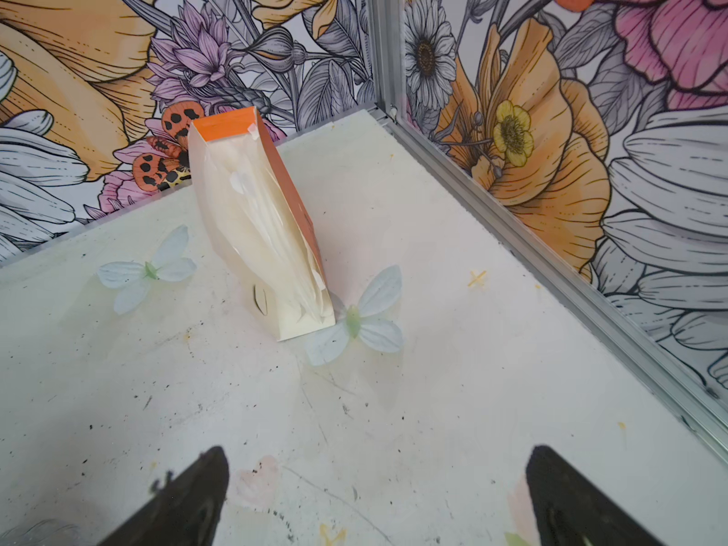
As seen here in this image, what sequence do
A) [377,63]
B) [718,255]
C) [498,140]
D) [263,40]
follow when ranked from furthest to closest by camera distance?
1. [377,63]
2. [263,40]
3. [498,140]
4. [718,255]

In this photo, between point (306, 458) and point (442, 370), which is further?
point (442, 370)

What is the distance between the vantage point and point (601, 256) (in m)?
0.29

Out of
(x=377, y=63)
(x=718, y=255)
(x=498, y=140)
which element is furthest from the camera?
(x=377, y=63)

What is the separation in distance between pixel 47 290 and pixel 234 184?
1.017ft

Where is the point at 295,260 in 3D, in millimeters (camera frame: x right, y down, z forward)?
(-54, -8, 245)

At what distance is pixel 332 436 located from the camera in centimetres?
23.2

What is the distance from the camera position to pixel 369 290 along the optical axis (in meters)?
0.30

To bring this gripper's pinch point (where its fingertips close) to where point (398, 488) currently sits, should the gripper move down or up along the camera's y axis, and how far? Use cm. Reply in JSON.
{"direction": "down", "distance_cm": 8.7}

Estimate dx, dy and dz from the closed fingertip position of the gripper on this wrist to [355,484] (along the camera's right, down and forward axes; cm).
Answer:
(-0.9, 8.7, 12.1)

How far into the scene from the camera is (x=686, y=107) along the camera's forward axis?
0.648 ft

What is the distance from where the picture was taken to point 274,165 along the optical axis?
9.37 inches

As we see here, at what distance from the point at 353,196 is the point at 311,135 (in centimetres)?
14.1

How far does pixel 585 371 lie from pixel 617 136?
0.18 m

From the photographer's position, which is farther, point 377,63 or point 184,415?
point 377,63

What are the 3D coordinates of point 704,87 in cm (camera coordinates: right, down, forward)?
(21.2, -10.8, 18.6)

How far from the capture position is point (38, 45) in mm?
325

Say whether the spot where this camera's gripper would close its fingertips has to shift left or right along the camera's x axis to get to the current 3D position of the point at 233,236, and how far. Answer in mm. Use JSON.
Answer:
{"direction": "left", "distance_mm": 98}

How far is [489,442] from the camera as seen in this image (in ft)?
0.70

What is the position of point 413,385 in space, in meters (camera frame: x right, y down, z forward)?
(0.041, 0.086, 0.244)

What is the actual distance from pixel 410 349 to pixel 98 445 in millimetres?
268

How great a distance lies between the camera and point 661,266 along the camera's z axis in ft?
0.81

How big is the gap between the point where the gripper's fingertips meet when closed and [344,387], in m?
0.16

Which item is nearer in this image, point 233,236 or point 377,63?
point 233,236

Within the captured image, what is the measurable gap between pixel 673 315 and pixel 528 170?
0.606 feet

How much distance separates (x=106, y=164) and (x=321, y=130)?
0.905ft

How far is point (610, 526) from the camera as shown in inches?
2.28
